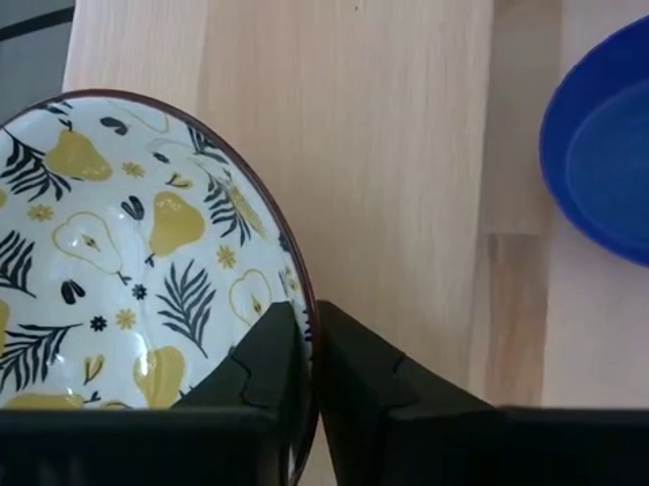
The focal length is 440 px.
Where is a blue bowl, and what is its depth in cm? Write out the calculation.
Pixel: (618, 126)
Opposite edges: (617, 33), (617, 253)
Size in the image = 253 - 33 = 220 px
Actual size: about 10.7 cm
Depth = focal length * actual size / size in the image = 440 * 10.7 / 220 = 21.4 cm
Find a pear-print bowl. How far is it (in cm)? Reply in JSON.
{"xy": [114, 261], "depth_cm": 15.0}
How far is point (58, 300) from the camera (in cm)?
15.1
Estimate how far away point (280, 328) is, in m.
0.087
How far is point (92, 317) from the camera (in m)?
0.152
